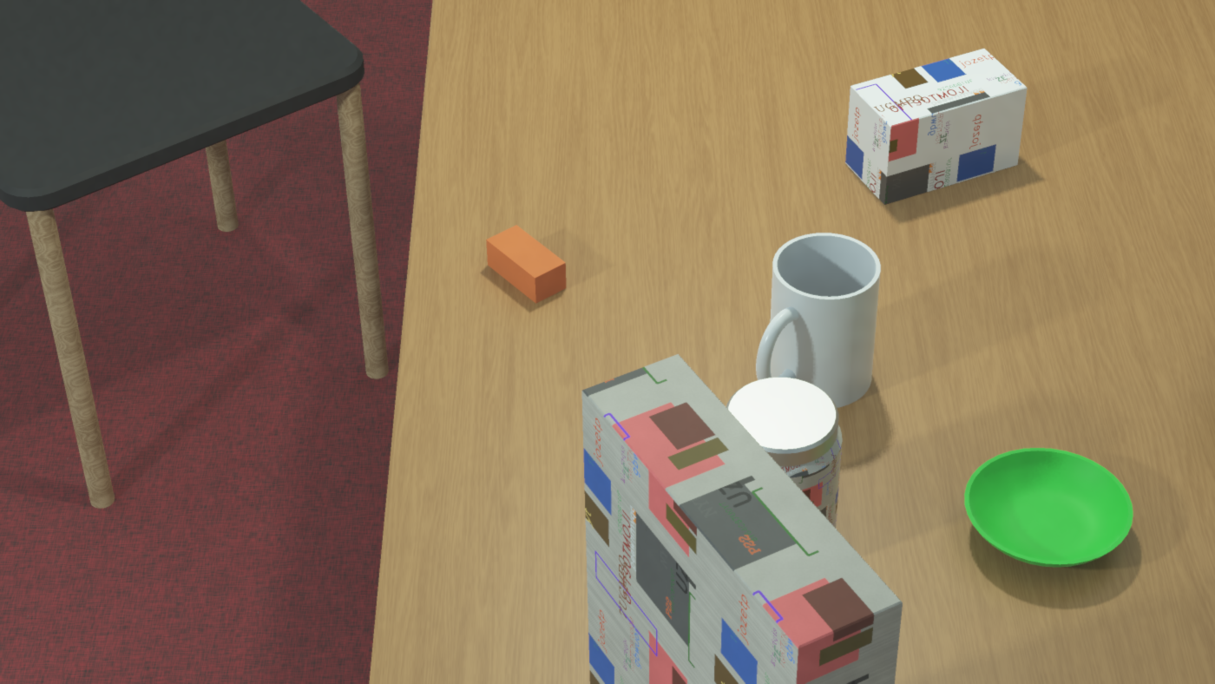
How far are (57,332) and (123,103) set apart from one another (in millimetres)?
260

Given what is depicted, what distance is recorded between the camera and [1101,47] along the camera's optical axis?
1.957m

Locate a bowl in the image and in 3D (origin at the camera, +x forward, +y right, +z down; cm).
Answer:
[1048,507], at (152.2, 29.5, 11.1)

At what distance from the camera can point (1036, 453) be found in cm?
153.7

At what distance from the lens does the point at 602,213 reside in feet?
5.856

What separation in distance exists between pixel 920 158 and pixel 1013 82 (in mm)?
96

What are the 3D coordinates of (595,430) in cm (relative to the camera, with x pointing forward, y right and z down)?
(114.0, -0.6, 4.5)

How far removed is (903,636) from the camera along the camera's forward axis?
1.440 metres

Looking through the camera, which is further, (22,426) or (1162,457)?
(22,426)

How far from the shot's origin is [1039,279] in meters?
1.714

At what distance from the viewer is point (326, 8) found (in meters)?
3.496

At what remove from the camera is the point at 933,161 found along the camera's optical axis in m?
1.782

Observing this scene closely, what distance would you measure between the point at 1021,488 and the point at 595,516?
0.453 meters

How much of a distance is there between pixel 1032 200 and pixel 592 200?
1.138 ft

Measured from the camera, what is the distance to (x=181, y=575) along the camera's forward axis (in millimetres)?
2574

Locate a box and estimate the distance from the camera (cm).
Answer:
(935, 125), 175.9 cm

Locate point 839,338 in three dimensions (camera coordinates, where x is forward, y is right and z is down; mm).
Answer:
(1565, 160, -2)

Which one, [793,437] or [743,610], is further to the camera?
[793,437]

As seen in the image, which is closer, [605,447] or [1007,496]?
[605,447]
